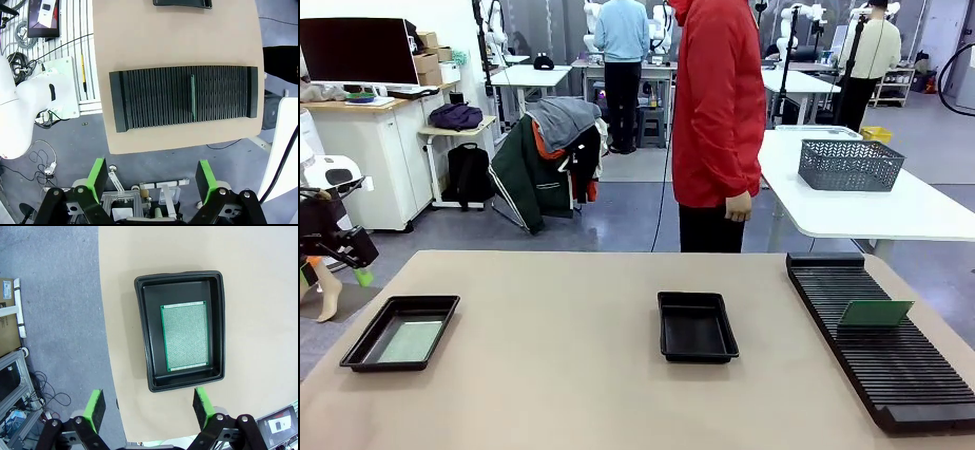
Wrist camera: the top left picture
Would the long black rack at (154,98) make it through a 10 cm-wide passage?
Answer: No
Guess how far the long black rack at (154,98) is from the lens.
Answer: 49.4 cm
